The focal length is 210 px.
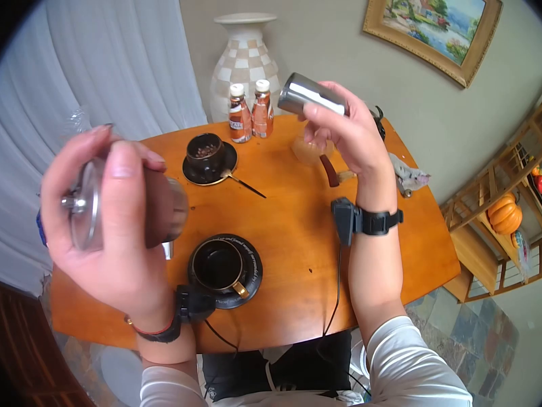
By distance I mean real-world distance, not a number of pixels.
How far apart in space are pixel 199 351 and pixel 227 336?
0.07 meters

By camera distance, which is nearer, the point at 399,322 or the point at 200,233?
the point at 399,322

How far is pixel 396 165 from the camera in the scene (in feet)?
1.65

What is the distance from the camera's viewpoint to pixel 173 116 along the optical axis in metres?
1.32

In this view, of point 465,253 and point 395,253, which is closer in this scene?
point 395,253

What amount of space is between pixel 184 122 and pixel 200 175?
1183 mm

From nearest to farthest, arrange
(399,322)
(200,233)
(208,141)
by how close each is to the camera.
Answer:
(399,322) → (200,233) → (208,141)

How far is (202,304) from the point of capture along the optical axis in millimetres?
183

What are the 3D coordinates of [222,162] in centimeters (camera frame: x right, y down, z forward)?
(-11.8, -9.8, 48.9)

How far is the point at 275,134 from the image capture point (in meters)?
0.56

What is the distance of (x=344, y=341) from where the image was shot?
0.45 metres

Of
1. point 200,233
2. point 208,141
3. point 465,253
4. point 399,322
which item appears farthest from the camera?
point 465,253

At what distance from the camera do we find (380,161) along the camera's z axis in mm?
226

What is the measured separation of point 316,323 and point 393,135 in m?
0.61

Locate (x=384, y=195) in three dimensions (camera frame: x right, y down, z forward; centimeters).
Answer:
(15.1, -1.2, 24.9)

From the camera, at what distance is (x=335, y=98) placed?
21.7cm

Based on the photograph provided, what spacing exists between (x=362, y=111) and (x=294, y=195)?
10.98 inches

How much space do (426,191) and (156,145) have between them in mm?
802

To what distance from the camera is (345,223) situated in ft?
0.93

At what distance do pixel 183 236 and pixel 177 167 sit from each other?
18.8cm

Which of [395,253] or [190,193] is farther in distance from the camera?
[190,193]

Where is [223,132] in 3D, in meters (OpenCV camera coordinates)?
(-0.141, -0.208, 0.577)

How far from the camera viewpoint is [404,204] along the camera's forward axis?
0.46 meters
